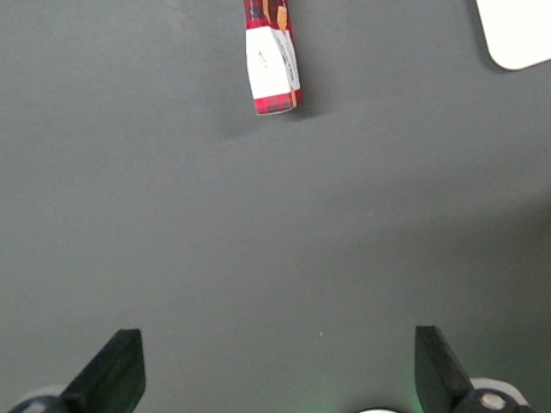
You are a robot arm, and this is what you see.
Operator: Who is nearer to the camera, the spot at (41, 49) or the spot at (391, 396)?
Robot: The spot at (41, 49).
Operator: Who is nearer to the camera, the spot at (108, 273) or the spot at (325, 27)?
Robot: The spot at (325, 27).
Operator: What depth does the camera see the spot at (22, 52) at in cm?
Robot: 62 cm.
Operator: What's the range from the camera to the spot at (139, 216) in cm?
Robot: 68 cm.
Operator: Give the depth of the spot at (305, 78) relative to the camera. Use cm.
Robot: 59 cm.
